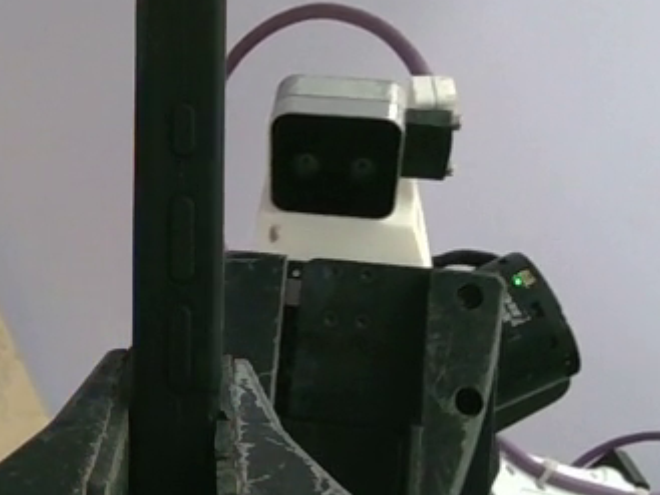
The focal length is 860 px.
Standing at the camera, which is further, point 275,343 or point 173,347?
point 275,343

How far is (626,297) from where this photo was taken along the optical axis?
0.851 m

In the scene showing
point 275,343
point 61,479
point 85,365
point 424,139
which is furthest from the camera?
point 85,365

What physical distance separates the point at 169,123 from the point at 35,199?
2.719ft

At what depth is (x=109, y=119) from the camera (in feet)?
2.910

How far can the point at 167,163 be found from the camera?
109mm

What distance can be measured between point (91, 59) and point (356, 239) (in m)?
0.688

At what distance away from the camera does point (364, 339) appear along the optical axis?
270mm

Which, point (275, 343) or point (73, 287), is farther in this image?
point (73, 287)

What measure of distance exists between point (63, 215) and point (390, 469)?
2.276 ft

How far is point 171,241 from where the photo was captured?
10.9cm

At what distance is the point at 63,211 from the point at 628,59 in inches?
23.07

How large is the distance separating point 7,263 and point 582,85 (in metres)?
0.610

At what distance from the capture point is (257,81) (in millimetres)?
880

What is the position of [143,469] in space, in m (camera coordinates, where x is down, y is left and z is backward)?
(0.028, 0.024, -0.108)

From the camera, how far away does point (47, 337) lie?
87.0 cm

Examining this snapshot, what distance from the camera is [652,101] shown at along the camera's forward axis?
86.6 centimetres

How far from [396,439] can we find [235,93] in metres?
0.662

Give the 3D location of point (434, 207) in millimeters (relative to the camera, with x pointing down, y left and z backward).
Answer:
(-40, -99, -867)

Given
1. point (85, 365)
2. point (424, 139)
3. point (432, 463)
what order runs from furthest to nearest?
point (85, 365) > point (424, 139) > point (432, 463)

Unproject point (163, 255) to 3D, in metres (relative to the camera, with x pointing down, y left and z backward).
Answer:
(0.001, 0.022, -0.109)

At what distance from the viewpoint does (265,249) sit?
291mm

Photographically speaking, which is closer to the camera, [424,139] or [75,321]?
[424,139]
